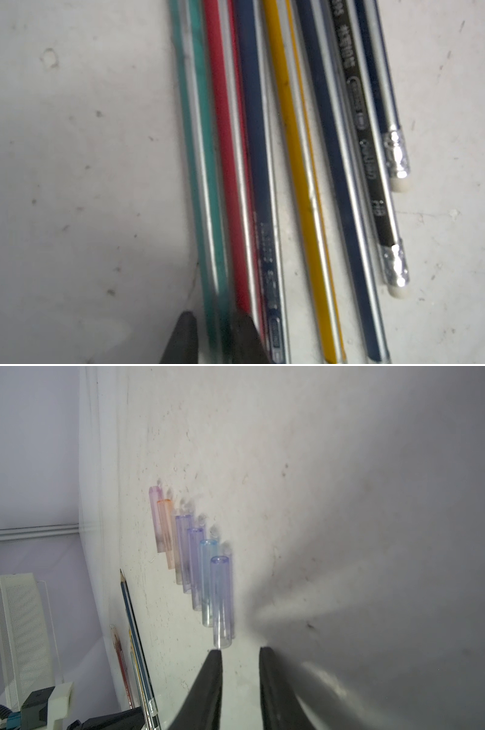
(1) Using the camera on my hand, how far up or down is the teal pencil at 190,58 from where I point? Reply in plain English.
Solution: The up/down offset of the teal pencil at 190,58 from the tool axis, in the gripper's own frame, is 68 mm up.
(2) What's the remaining forward stroke to the teal pencil at 190,58? Reply in plain English.
Solution: The axial distance from the jaws to the teal pencil at 190,58 is 24 mm.
(3) How far do I need to slide sideways to line up with the teal pencil at 190,58? Reply in plain English.
Solution: The arm's lateral step to align the jaws with the teal pencil at 190,58 is 8 mm to the left.
